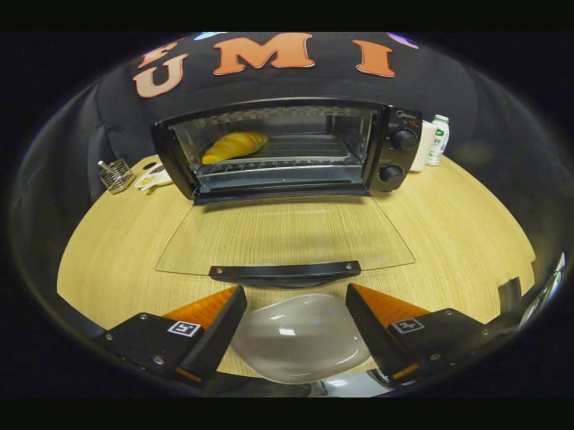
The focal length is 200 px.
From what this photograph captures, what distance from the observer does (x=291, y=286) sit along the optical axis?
0.211 m

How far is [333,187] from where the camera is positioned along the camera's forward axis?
318 mm

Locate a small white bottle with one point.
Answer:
[437, 141]

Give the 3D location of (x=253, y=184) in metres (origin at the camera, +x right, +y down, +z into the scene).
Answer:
(-0.057, -0.060, 0.328)

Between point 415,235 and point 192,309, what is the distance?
299 mm

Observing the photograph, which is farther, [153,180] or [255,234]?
[153,180]

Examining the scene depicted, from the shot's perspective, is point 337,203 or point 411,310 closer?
point 411,310

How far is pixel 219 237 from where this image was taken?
28.9 cm

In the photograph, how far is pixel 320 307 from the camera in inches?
7.25

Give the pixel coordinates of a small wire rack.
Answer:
[116, 175]

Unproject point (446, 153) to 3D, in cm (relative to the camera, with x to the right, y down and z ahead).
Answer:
(78.1, -36.2, 68.0)

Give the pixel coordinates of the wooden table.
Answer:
(104, 251)

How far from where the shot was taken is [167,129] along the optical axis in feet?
0.740

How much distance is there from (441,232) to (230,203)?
38.0cm

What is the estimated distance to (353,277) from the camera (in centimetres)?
21.2

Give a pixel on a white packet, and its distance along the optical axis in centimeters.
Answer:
(153,178), 46.4 centimeters

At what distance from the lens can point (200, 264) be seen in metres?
0.251

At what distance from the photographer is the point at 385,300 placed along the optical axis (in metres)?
0.103

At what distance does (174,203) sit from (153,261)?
0.562ft

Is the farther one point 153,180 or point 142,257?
point 153,180

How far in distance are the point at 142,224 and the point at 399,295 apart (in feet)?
1.570
